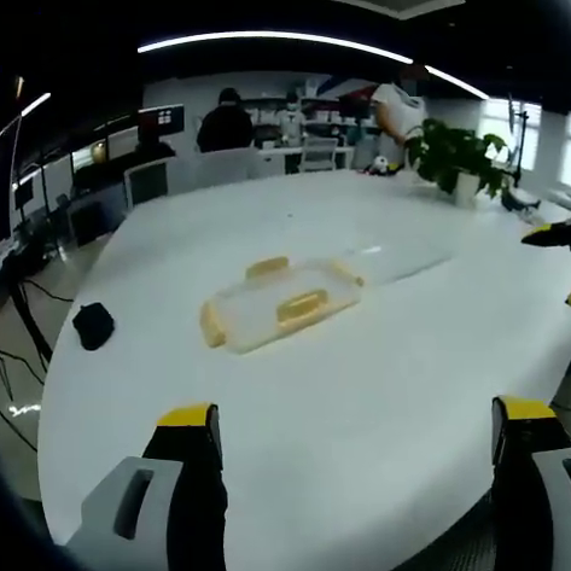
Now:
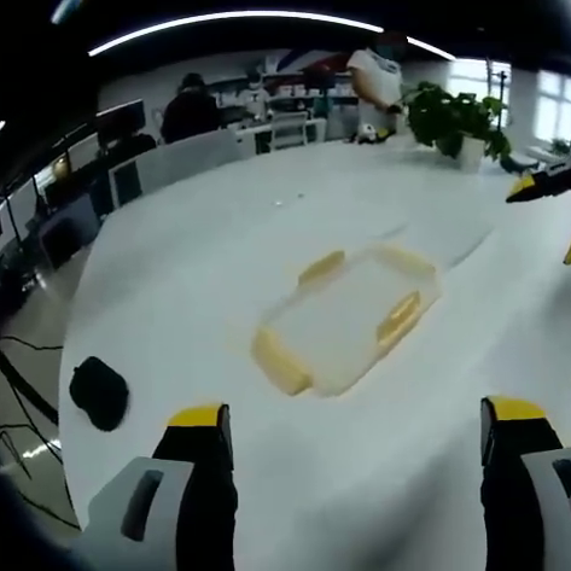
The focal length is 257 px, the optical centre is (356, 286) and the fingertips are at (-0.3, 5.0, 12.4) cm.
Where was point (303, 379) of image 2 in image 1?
[219, 337]
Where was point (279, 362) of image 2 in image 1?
[211, 325]
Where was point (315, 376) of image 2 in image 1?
[228, 337]
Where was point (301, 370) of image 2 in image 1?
[220, 330]
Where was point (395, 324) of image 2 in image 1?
[296, 311]
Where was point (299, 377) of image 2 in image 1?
[217, 335]
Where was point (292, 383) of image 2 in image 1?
[212, 338]
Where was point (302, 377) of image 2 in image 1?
[218, 335]
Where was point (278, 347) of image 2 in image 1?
[214, 315]
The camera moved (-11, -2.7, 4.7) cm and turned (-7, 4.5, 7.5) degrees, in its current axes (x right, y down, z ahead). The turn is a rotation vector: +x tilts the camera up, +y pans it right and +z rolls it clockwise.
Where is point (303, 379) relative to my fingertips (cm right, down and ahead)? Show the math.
Match in image 1: (219, 337)
Lens distortion: too large to triangulate
Depth by eye ≈ 17.8 cm
Right of the camera ≈ -3.9 cm
Down from the camera ≈ 6.9 cm
Offset = (right, down, depth) − fingertips = (-3.9, 6.9, 17.8) − (-0.3, 5.0, 12.4) = (-3.6, 1.9, 5.4) cm
Would the fingertips close on that exact spot? no
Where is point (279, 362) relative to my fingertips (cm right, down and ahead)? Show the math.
Match in image 1: (211, 325)
Lens distortion: too large to triangulate
Depth by eye ≈ 18.9 cm
Right of the camera ≈ -6.0 cm
Down from the camera ≈ 6.0 cm
Offset = (right, down, depth) − fingertips = (-6.0, 6.0, 18.9) − (-0.3, 5.0, 12.4) = (-5.7, 1.0, 6.5) cm
Would the fingertips close on that exact spot? no
